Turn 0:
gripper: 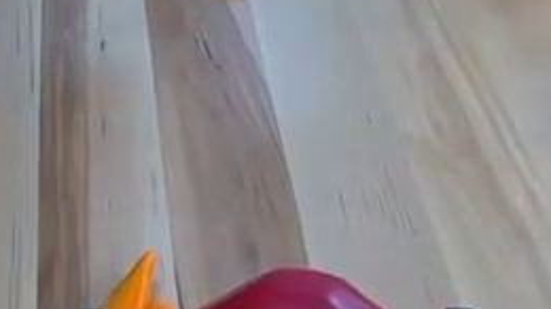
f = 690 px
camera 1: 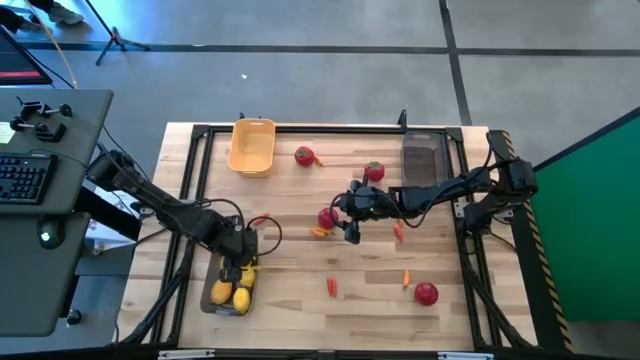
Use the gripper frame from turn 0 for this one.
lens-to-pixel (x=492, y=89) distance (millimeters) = 276
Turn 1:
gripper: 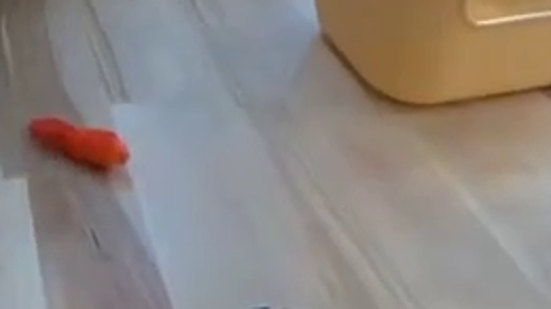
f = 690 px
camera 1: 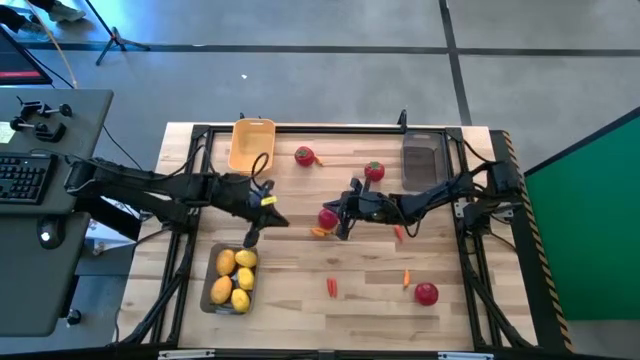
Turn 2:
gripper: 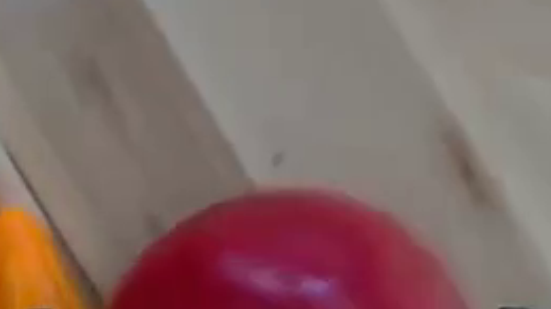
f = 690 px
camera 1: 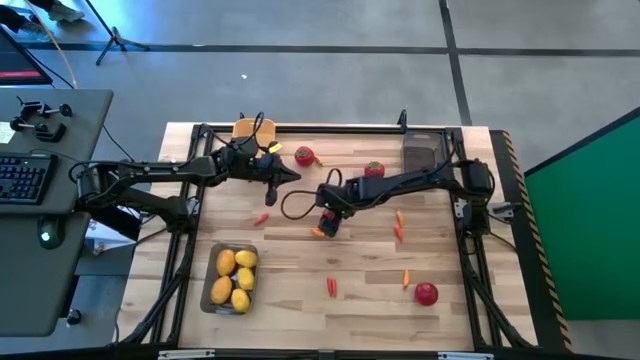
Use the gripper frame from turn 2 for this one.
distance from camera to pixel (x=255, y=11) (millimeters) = 153
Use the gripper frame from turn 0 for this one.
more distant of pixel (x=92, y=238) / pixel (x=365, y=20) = pixel (x=365, y=20)
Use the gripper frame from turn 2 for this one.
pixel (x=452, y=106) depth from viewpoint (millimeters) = 149
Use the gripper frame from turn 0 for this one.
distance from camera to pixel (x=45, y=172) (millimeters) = 239
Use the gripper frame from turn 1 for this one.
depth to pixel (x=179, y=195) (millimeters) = 293
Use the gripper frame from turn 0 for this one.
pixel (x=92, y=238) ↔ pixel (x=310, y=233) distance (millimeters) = 73
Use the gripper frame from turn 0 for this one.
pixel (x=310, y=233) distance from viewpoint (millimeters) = 230
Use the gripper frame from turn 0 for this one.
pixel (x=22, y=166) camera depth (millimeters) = 240
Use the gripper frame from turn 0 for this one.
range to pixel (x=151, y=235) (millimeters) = 225
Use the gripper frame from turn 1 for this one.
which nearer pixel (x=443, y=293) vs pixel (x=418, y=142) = pixel (x=443, y=293)
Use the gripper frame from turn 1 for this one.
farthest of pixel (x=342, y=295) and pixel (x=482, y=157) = pixel (x=482, y=157)
